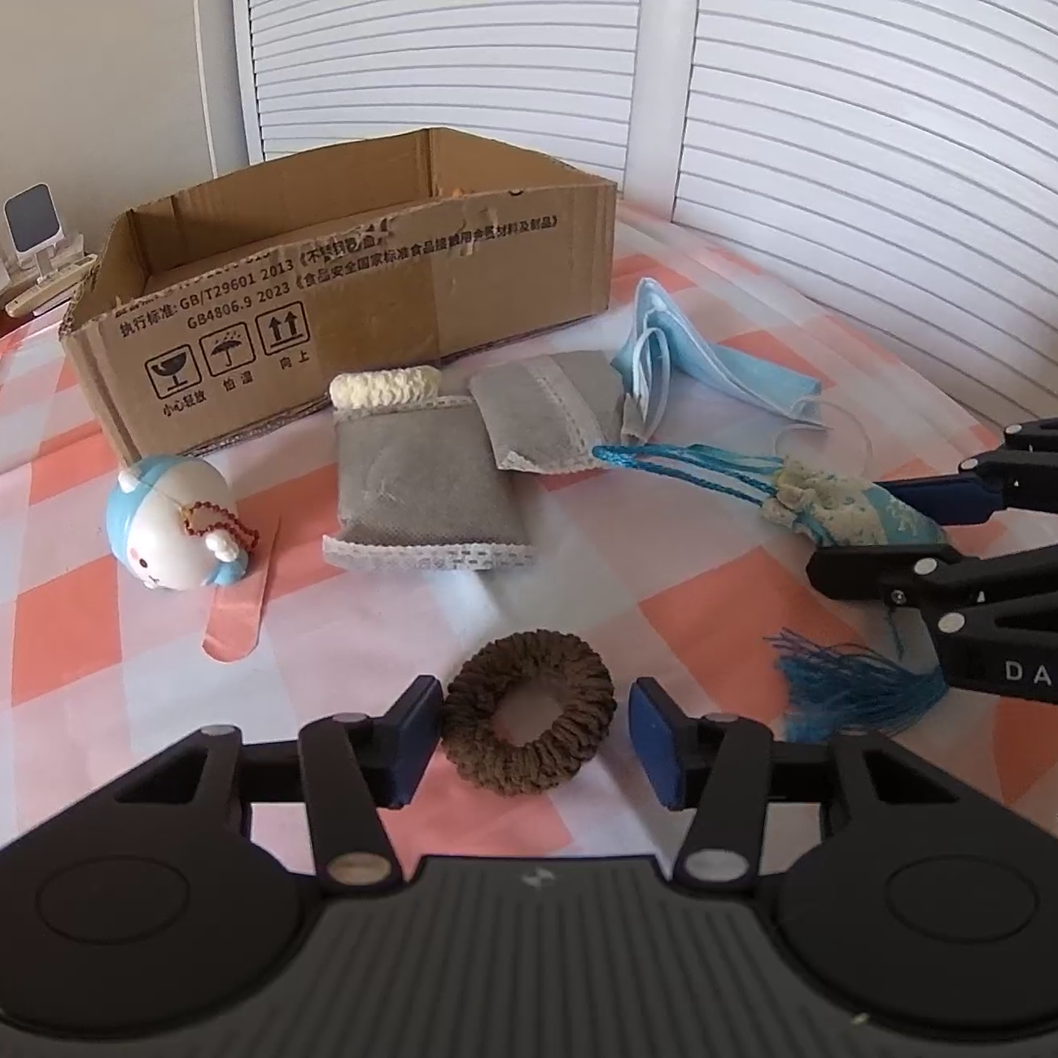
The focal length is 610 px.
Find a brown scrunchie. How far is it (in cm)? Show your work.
Position in the image: (510, 769)
Opposite edges: (462, 777), (590, 648)
Apparent size = √((590 − 462)² + (777 − 648)²) = 182 px
Actual size ≈ 4.4 cm
Depth = focal length × actual size / apparent size = 610 × 4.4 / 182 = 14.7 cm
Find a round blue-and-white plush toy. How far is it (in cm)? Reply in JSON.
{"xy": [176, 534], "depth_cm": 15.9}
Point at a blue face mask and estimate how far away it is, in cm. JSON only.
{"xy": [664, 343], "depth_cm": 23.9}
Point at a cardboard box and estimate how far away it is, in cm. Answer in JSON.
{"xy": [220, 310], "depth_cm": 19.2}
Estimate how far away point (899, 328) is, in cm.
39.1
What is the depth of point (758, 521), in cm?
20.8
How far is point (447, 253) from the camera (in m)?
0.228
